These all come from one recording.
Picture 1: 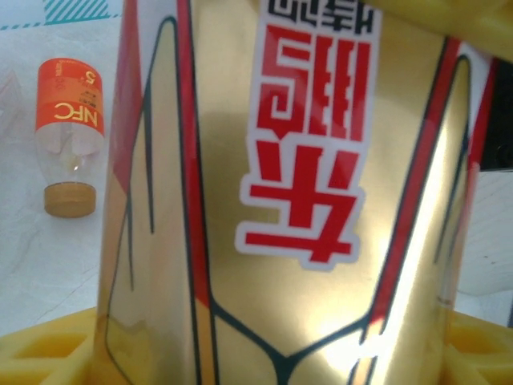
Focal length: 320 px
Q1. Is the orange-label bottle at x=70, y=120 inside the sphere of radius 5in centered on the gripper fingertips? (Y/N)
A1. N

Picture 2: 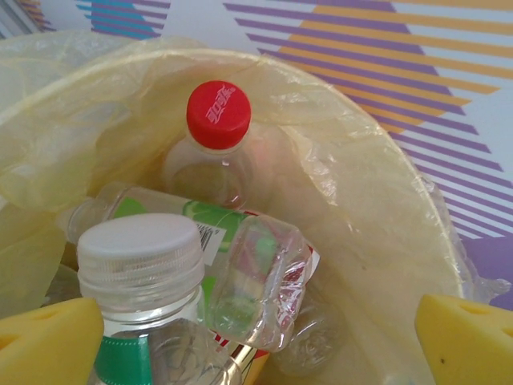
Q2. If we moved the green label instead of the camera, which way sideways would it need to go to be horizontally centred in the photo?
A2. Right

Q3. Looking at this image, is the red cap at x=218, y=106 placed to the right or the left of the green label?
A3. Right

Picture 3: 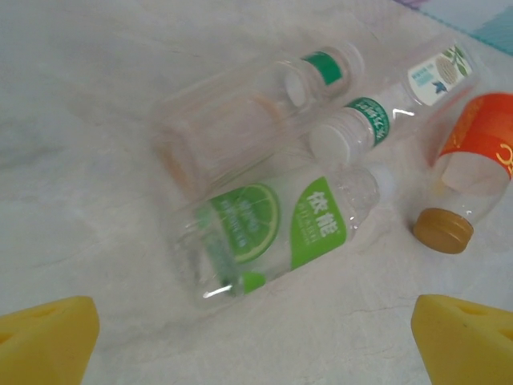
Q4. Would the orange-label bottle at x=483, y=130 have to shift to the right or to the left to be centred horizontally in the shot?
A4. Left

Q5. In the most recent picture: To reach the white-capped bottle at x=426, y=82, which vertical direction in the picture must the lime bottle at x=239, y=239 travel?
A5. Up

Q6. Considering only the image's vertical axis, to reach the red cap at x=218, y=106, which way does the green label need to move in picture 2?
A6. Up

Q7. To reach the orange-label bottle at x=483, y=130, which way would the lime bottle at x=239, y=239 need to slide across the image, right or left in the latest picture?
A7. Right

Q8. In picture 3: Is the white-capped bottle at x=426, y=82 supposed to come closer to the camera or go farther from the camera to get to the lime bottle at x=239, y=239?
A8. Closer

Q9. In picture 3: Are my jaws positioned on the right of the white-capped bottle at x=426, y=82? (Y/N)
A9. N

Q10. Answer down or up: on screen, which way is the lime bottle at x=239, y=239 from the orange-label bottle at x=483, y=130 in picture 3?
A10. Down

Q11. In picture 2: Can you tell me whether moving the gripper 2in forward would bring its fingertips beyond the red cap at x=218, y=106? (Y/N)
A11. N

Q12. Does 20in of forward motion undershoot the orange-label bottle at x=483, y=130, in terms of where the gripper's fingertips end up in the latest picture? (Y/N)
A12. N

